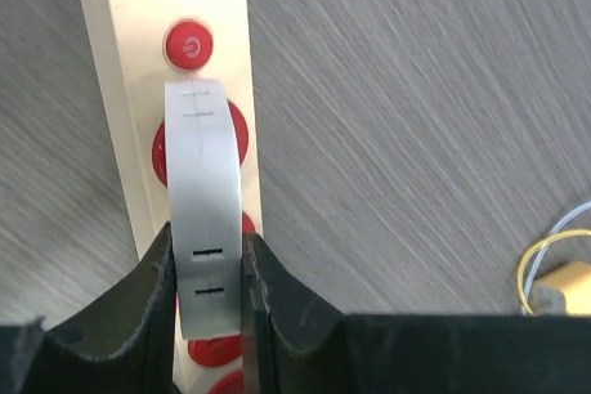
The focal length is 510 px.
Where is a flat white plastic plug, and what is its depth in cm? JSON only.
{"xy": [202, 153], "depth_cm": 11.8}
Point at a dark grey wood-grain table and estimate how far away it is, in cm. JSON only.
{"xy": [456, 63], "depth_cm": 30.8}
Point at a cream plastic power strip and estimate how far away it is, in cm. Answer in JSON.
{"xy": [121, 25], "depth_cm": 14.9}
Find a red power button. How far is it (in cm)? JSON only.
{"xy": [187, 44], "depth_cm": 15.8}
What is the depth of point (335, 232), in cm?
29.5
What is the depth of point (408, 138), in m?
0.304
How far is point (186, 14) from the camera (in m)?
0.156
